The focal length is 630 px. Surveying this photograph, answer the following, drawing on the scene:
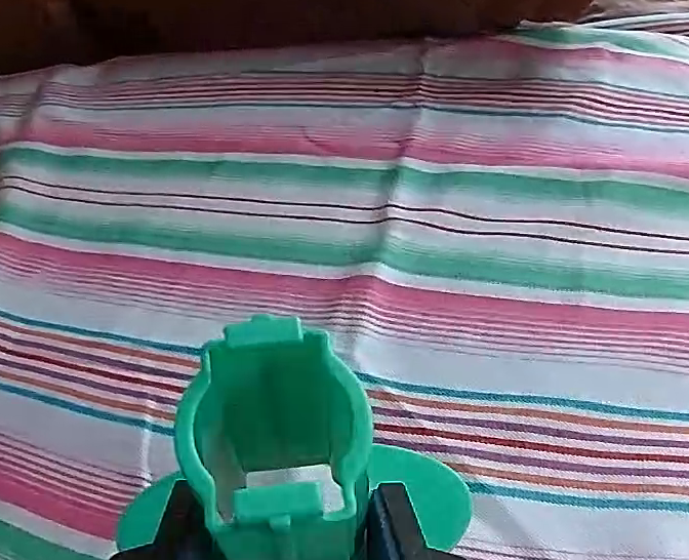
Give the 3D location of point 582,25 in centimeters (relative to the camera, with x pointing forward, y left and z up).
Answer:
(33.1, -14.1, 15.0)

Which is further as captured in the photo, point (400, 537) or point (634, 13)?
point (634, 13)

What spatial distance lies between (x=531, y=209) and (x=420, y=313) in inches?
2.54

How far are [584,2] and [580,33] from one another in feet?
0.14

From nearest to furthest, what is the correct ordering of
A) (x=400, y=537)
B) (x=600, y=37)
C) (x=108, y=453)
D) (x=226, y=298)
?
(x=400, y=537) < (x=108, y=453) < (x=226, y=298) < (x=600, y=37)

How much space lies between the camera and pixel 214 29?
35.3 cm

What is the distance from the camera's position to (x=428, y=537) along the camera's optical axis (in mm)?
121

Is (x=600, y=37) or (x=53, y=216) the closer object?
(x=53, y=216)

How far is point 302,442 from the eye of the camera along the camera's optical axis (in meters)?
0.11

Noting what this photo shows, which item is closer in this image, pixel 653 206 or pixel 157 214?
pixel 653 206

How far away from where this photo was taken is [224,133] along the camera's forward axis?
11.57 inches

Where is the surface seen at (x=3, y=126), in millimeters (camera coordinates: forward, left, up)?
(342, 208, 99)

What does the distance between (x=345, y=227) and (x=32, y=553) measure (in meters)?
0.16

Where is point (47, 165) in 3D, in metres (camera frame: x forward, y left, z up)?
(0.297, 0.151, 0.062)

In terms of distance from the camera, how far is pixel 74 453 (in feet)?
0.60

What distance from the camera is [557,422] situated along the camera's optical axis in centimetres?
17.3

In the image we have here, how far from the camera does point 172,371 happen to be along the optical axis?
20.2cm

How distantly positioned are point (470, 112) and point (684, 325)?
14.0 centimetres

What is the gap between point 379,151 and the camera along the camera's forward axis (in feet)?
0.88

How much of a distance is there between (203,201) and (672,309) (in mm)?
188

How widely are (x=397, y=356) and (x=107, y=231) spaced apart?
0.14 metres

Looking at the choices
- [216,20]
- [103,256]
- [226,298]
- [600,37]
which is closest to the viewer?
[226,298]

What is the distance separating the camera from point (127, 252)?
24.5cm
